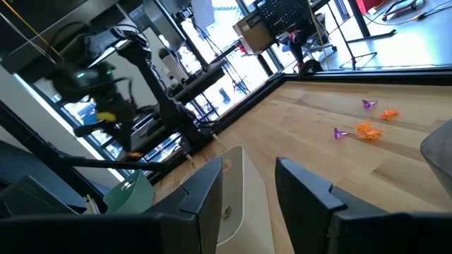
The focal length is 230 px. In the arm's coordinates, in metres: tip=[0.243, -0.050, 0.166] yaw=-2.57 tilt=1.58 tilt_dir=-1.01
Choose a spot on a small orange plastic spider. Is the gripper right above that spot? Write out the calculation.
Small orange plastic spider: pixel (391, 112)
Going straight down, the gripper lands: below the image
Error right in the image ≈ 0.173 m
Error up in the image ≈ 0.243 m
Image right, in the arm's axes = (cos(yaw), sin(yaw)) = (cos(-2.57), sin(-2.57)) = (-0.841, -0.541)
Image up, in the arm's axes = (-sin(yaw), cos(yaw)) = (0.541, -0.841)
Move = error right * image right + error up * image up = 0.173 * (-0.841, -0.541) + 0.243 * (0.541, -0.841) = (-0.014, -0.298) m
New position = tip + move = (0.243, -0.050) + (-0.014, -0.298) = (0.229, -0.348) m
Distance to move = sqrt((-0.014)^2 + (-0.298)^2) = 0.298 m
Lined up (within 0.02 m)? 0.298 >= 0.02, so no
